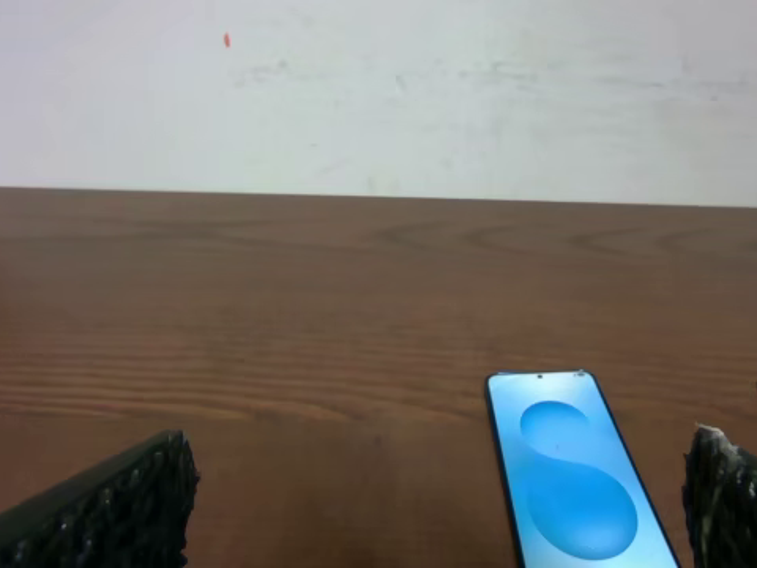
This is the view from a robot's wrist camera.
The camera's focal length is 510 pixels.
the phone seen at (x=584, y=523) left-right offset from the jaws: 7 centimetres right
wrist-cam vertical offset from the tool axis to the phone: 15 centimetres down
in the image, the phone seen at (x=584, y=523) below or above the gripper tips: below
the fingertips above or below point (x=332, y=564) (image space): above
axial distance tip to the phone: 11 centimetres
